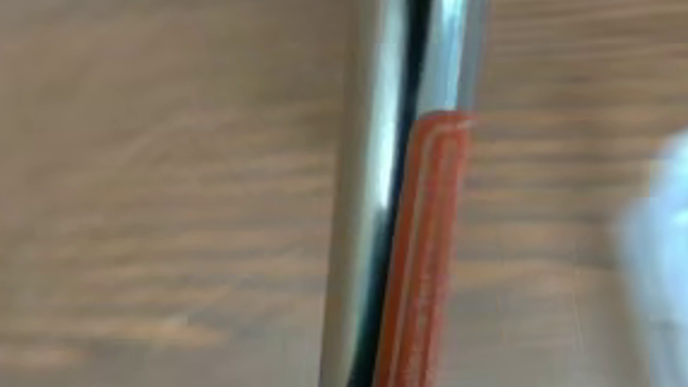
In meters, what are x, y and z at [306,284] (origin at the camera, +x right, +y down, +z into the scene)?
(-0.015, 0.037, 0.316)

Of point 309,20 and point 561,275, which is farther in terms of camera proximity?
point 309,20

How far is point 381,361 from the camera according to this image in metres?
0.066

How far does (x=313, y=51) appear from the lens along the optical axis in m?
0.330

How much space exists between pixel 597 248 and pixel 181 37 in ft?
0.637

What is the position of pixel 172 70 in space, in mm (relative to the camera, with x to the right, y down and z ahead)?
(-74, -53, 333)

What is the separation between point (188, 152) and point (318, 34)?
0.243 feet

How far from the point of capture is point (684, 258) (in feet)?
1.009

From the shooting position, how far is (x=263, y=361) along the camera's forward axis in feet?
1.029

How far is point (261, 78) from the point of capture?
330mm

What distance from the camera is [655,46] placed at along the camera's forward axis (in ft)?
1.049

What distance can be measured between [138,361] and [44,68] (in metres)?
0.132

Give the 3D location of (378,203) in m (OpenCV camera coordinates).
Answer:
(0.003, 0.001, 0.064)

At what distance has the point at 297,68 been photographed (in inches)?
12.96

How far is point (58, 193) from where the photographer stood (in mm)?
329

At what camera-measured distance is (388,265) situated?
0.064m

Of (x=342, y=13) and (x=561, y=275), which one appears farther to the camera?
(x=342, y=13)

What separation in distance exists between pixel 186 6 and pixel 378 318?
0.295 meters

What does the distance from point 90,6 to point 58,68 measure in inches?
1.21
